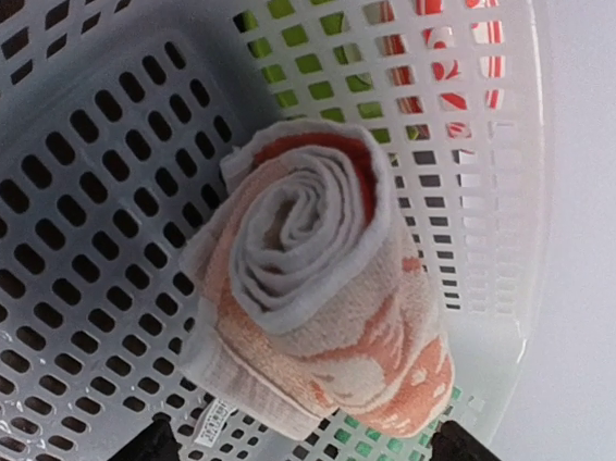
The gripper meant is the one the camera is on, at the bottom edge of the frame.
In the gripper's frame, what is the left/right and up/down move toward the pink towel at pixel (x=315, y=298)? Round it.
right by 0 centimetres / up by 4 centimetres
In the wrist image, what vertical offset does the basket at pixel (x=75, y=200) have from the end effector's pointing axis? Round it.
up by 6 centimetres
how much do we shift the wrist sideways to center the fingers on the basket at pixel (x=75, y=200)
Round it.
left by 7 centimetres
